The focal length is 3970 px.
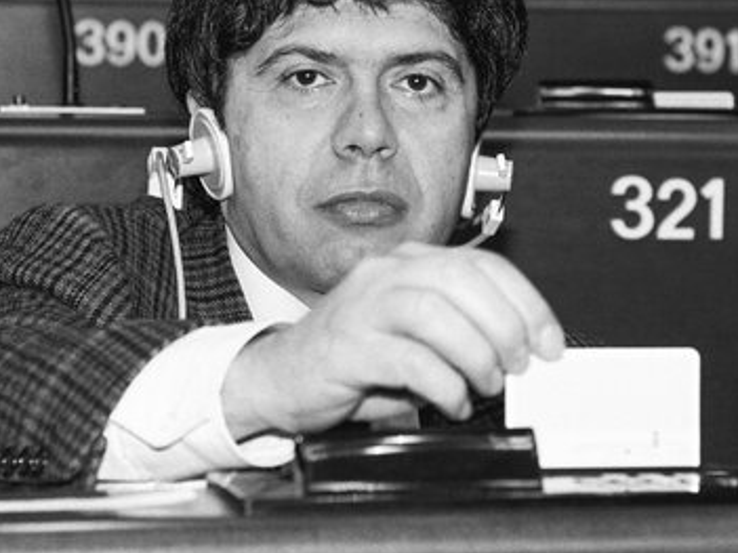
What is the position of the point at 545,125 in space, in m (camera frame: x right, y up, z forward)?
(0.17, 0.15, 3.82)

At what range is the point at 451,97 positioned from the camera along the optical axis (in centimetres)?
275

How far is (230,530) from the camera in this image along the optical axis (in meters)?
1.33

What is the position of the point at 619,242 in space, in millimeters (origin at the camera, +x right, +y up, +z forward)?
(235, 32, 3734)

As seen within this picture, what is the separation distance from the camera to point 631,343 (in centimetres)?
370

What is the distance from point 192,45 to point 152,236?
0.46ft

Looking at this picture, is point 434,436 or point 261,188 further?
point 261,188

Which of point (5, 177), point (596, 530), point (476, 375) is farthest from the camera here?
point (5, 177)

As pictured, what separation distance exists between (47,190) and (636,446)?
6.62ft

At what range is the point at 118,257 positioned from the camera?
2.79 meters

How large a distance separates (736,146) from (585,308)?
0.72ft

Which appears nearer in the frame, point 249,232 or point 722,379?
point 249,232

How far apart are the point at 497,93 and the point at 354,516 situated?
1583 mm

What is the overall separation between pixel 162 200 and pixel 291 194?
0.22 m

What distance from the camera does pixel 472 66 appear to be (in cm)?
281

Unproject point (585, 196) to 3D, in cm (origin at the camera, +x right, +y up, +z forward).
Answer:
(20, 8, 374)

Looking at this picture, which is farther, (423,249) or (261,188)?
(261,188)

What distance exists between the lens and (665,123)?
12.7 ft

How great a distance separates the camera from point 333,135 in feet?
8.88

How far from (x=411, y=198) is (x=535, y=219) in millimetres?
1043

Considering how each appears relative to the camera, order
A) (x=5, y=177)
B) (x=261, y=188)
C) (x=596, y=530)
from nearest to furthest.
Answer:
(x=596, y=530) < (x=261, y=188) < (x=5, y=177)

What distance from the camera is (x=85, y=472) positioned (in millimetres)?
2096

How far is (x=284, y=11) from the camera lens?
2731 mm
